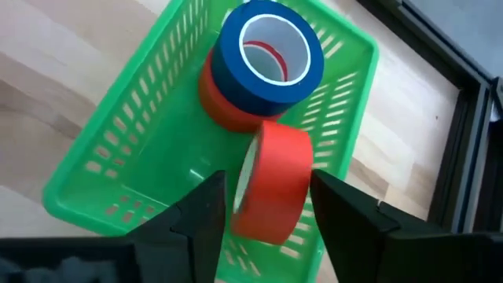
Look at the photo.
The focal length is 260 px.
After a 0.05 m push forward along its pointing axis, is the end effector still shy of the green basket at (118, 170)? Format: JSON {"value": false}
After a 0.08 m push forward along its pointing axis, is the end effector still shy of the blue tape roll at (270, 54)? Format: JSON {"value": false}
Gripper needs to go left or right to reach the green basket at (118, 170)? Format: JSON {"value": "left"}
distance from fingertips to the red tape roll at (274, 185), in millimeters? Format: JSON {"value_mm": 5}
